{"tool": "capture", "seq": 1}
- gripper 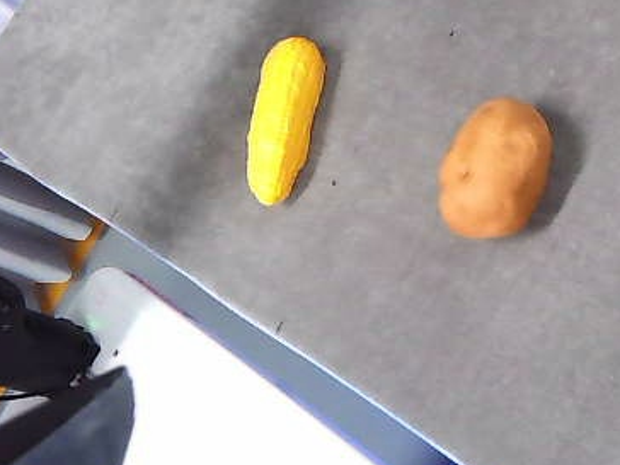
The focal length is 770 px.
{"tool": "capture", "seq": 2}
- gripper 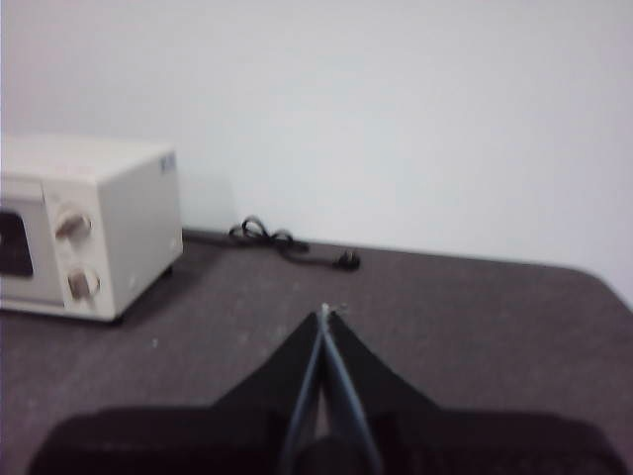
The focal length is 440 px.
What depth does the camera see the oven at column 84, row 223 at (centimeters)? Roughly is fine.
49 cm
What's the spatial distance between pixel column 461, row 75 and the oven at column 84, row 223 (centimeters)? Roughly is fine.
59 cm
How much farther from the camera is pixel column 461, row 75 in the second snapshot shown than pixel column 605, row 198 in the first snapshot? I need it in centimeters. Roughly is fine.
28 cm
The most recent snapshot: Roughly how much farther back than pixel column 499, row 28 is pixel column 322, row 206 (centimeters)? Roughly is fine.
15 cm
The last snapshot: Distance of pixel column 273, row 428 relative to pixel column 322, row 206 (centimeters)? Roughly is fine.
78 cm
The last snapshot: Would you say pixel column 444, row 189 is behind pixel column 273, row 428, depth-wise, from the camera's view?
Yes
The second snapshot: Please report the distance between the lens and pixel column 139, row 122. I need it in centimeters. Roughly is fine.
80 cm
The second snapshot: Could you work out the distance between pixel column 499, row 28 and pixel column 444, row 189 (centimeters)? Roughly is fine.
27 cm
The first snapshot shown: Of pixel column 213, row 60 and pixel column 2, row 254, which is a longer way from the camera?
Pixel column 2, row 254
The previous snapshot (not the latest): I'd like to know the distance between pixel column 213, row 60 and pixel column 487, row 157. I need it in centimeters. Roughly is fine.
33 cm
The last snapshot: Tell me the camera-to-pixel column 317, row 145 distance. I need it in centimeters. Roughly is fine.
79 cm
